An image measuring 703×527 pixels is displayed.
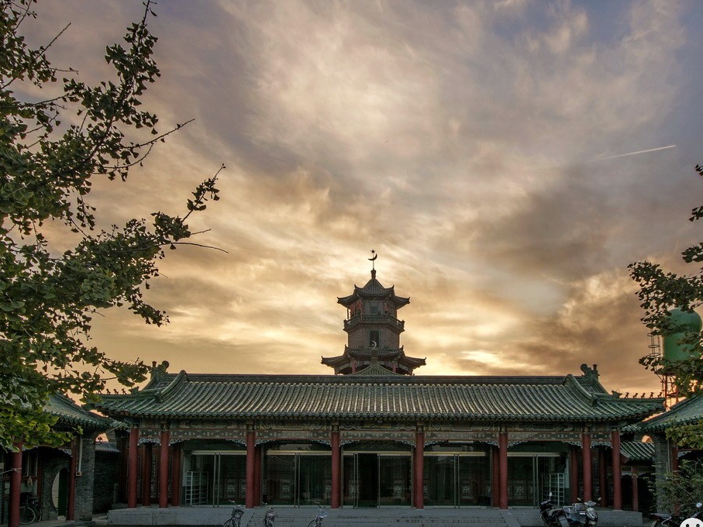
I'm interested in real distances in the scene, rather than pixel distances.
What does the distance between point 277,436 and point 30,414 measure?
59.5ft

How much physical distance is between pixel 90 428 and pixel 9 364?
20049 millimetres

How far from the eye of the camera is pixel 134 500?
84.1 feet

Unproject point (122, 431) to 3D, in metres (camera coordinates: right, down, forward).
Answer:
(-10.57, 7.76, 30.51)

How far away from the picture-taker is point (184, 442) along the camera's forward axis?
27.2m

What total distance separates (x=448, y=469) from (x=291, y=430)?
22.4 feet

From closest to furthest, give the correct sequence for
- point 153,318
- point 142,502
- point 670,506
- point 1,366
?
point 1,366 < point 153,318 < point 670,506 < point 142,502

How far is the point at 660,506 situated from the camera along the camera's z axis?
22.6 meters

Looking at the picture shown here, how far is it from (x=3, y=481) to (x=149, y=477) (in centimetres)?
639

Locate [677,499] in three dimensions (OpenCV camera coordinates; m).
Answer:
(9.25, 6.69, 17.98)

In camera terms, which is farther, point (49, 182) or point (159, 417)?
point (159, 417)

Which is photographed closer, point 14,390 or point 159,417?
point 14,390

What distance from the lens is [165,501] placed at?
2553 cm

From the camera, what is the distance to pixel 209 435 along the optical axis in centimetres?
2651

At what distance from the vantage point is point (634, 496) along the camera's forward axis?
1194 inches

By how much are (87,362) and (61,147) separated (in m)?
3.17

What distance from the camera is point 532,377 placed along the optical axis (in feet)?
98.9

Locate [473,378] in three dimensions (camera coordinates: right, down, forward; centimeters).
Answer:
(575, 540, 3019)

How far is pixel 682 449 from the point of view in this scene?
24862 mm

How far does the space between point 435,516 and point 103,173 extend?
1927 cm

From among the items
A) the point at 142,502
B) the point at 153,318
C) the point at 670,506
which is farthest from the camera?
the point at 142,502

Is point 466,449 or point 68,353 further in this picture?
point 466,449

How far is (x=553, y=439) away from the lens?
2605 centimetres
